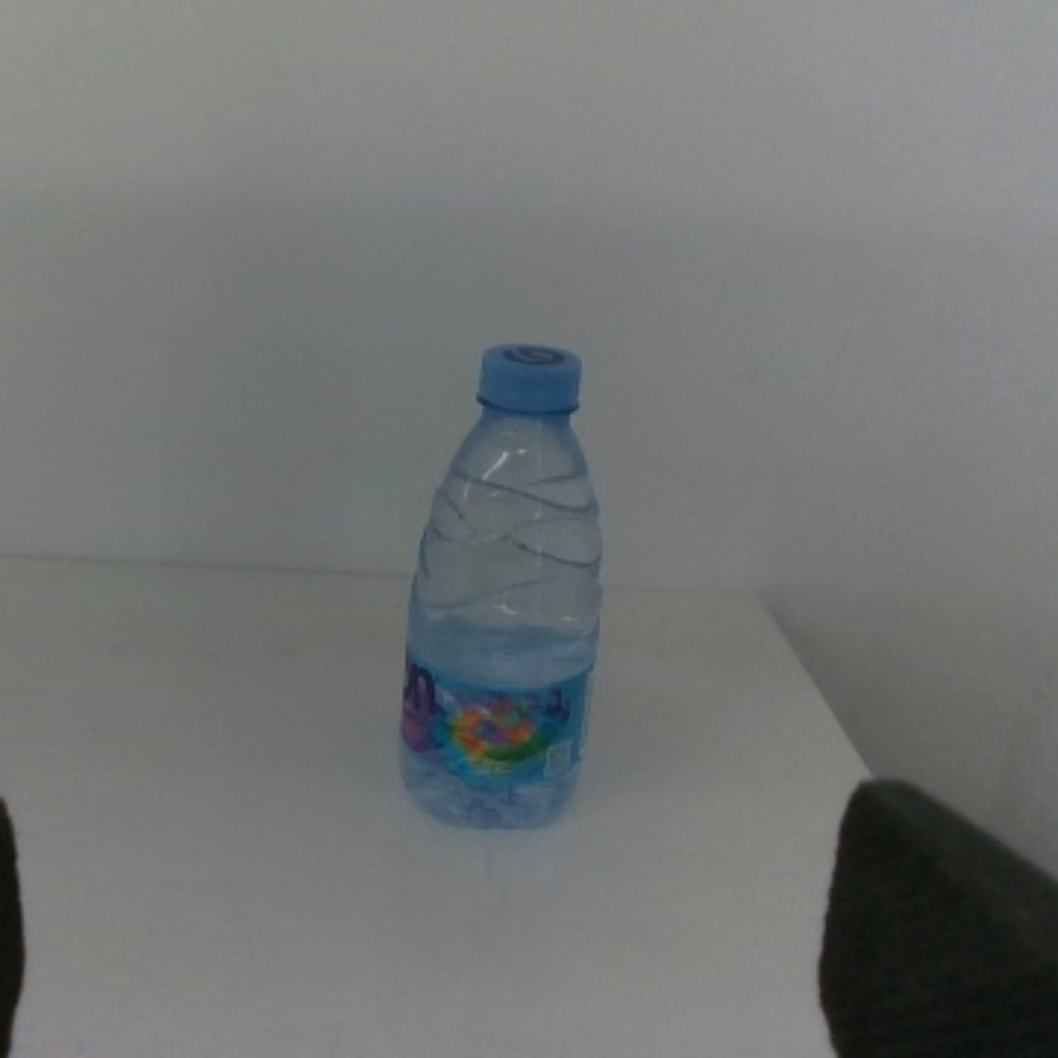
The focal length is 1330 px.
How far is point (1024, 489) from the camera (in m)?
0.65
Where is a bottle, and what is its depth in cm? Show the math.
Pixel: (504, 603)
Edge pixels: (488, 827), (525, 347)
Size in pixels = sqrt((525 - 488)^2 + (827 - 347)^2) = 481 px
True size: about 16.7 cm
Depth = focal length * true size / size in pixels = 1330 * 16.7 / 481 = 46.2 cm
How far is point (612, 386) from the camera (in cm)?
63.1
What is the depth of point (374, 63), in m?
0.57
